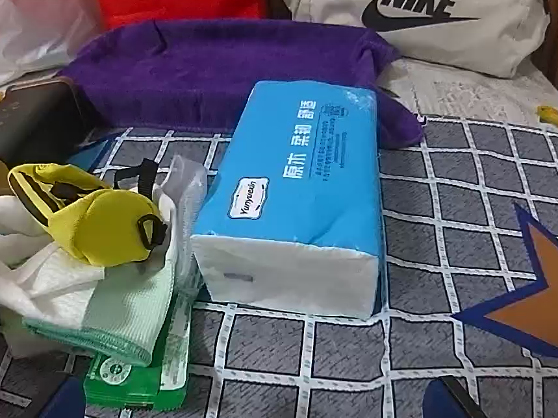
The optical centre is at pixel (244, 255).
Operator: With axes x right, y up, z backward, give the vector in millimetres that goes from the camera to the yellow pouch.
Robot: (-73, 18, -189)
Operator: Camera-frame coordinates of the tissue pack (x right, y up, z backward), in millimetres?
Robot: (14, 12, -174)
